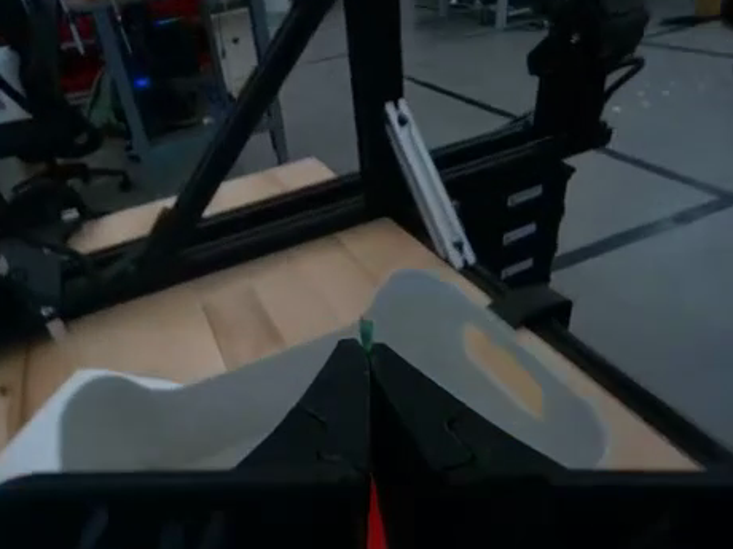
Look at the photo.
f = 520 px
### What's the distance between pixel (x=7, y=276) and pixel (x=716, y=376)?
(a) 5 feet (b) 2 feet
a

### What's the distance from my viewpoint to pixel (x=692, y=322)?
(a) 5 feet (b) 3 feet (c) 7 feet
a

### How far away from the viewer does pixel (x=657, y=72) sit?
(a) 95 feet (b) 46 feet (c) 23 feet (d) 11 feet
d

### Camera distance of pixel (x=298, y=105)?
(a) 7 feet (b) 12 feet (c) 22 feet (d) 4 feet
b

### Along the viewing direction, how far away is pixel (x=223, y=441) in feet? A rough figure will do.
1 foot

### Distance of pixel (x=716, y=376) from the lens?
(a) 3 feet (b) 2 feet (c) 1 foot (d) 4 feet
d

